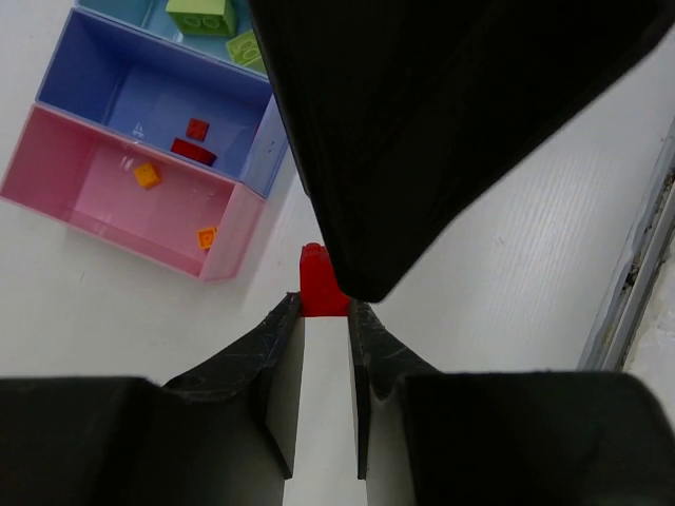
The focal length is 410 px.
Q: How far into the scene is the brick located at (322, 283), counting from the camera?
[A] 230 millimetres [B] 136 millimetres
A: B
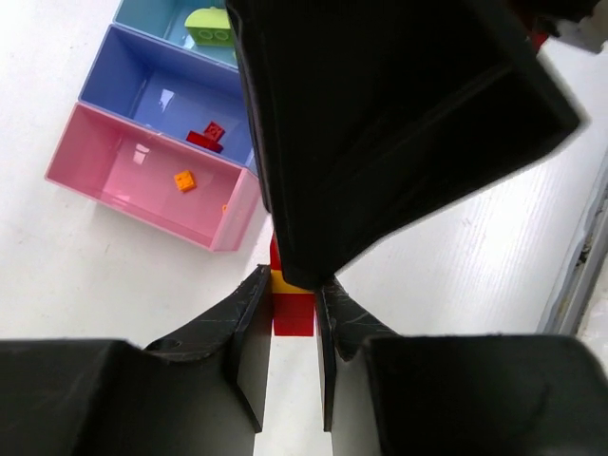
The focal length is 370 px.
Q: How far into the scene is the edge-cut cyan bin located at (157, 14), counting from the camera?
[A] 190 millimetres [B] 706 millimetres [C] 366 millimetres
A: C
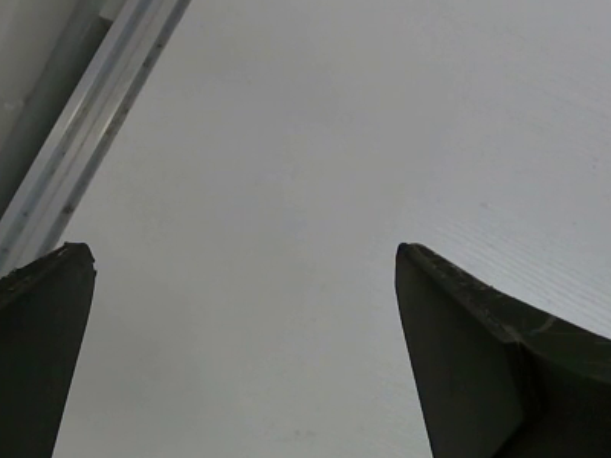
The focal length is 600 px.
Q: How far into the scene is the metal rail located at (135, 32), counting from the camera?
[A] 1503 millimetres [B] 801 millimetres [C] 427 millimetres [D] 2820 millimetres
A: C
